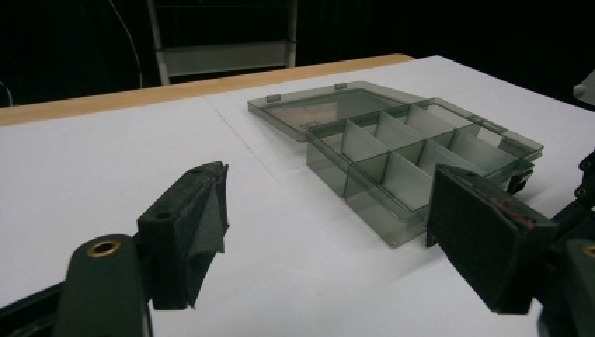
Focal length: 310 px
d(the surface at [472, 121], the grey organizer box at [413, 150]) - 11.1 cm.
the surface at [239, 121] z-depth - 37.9 cm.
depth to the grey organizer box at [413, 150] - 28.9 cm.
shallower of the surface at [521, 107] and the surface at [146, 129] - The surface at [146, 129].
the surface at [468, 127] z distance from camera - 32.1 cm.
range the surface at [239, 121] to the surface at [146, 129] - 10.6 cm.
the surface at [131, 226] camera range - 23.2 cm.
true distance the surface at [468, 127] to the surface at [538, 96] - 31.1 cm.
